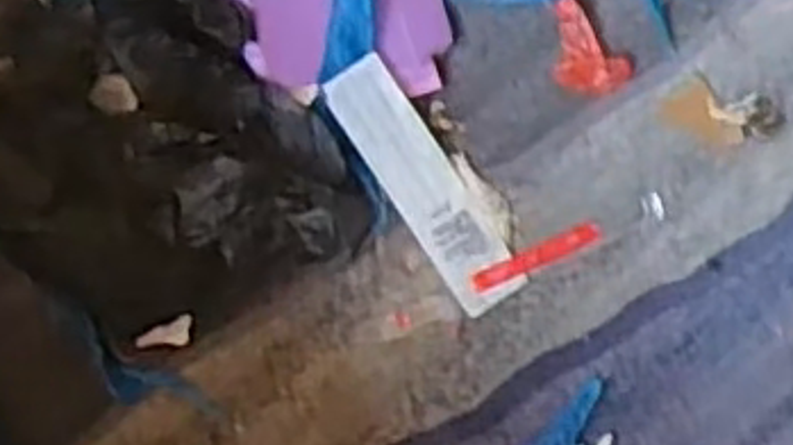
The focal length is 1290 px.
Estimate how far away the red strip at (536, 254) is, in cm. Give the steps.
Edge pixels: (473, 286), (600, 229)
Real size ≈ 9.6 cm
Size in pixels = sqrt((600 - 473)^2 + (286 - 229)^2) = 139 px
Depth = focal length * real size / size in pixels = 1290 * 9.6 / 139 = 89.1 cm
